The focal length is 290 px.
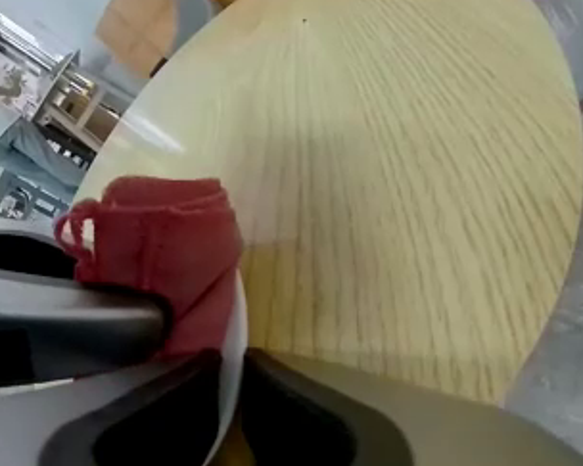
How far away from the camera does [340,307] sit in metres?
0.107

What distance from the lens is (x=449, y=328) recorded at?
0.085 metres

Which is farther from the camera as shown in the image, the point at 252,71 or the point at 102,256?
the point at 252,71

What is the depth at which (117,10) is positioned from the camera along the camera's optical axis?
3.457ft

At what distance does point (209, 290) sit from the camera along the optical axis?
0.106 meters

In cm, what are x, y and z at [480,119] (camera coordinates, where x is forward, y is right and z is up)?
(10.2, 7.6, 4.2)

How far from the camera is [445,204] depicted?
0.100 metres

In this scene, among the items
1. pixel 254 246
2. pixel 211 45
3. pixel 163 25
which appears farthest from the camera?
pixel 163 25

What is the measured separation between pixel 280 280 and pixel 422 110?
0.321 ft

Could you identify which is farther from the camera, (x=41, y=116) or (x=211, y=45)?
(x=41, y=116)

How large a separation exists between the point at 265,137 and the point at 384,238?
0.345 ft

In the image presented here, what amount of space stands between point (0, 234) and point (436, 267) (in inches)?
7.06

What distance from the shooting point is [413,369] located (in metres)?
0.085

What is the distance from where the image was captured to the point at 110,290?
8.9 centimetres

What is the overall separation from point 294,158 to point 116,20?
1.754 m

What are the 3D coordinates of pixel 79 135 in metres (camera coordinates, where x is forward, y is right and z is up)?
(1.622, -1.501, 0.697)

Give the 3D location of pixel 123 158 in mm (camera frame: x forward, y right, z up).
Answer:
(341, -229, 102)

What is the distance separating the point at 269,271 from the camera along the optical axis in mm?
132

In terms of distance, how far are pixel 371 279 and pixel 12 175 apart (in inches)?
99.43

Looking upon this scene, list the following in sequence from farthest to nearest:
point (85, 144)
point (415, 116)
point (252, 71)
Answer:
point (85, 144), point (252, 71), point (415, 116)

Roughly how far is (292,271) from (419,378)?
2.51 inches

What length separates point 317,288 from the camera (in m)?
0.115

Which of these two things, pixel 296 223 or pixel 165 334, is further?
pixel 296 223
